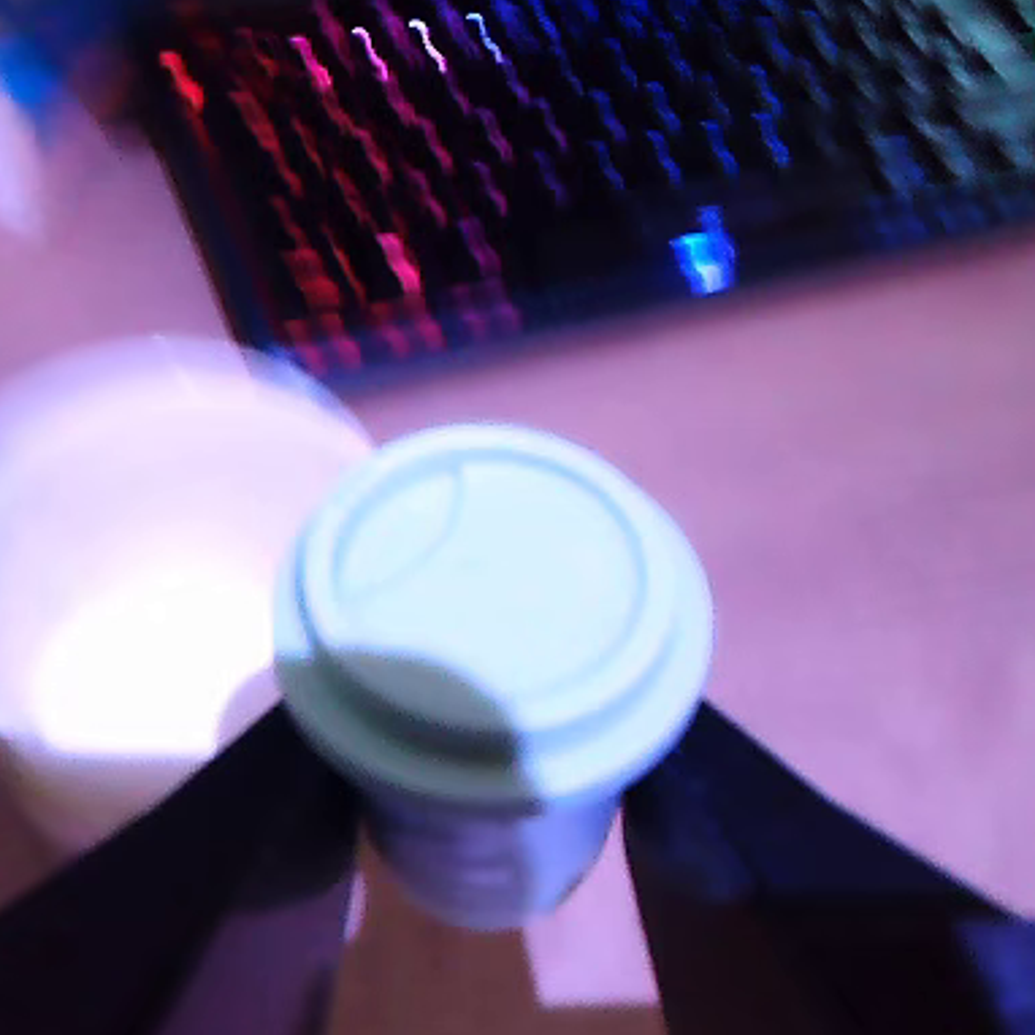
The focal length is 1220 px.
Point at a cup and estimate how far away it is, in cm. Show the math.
Location: (494, 616)
Edges: (301, 538), (641, 771)
Apparent span = sqrt((641 - 301)**2 + (771 - 538)**2) = 412 px
Actual span ~ 3.4 cm
Distance = focal length * actual span / apparent span = 1220 * 3.4 / 412 = 10.1 cm
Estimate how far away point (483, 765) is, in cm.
9.5
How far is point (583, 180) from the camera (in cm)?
34.8
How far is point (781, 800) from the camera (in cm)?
9.2
